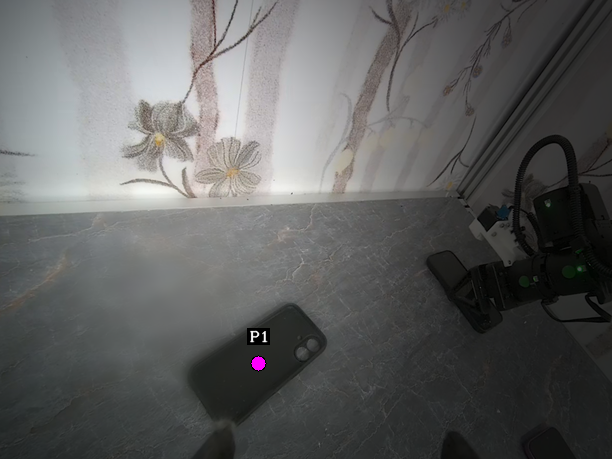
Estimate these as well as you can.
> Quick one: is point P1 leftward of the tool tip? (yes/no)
yes
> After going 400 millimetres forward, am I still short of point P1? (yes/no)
no
